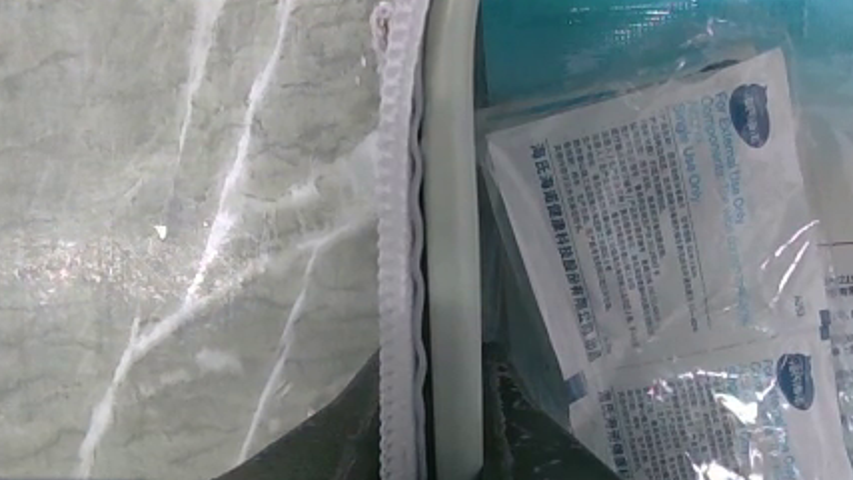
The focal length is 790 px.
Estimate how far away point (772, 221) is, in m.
0.134
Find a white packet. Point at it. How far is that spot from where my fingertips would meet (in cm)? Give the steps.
Where the fingertips would meet: pixel (449, 356), depth ≈ 14.9 cm
White packet: pixel (668, 237), depth ≈ 13.2 cm
Forward = object depth − fingertip depth = 13.2 − 14.9 = -1.7 cm
Right of the fingertips ≈ 3.7 cm
Down from the fingertips ≈ -2.2 cm
Total distance = √(forward² + right² + down²) = √((-1.7)² + 3.7² + (-2.2)²) = 4.6 cm
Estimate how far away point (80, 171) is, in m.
0.149
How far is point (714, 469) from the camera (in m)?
0.143
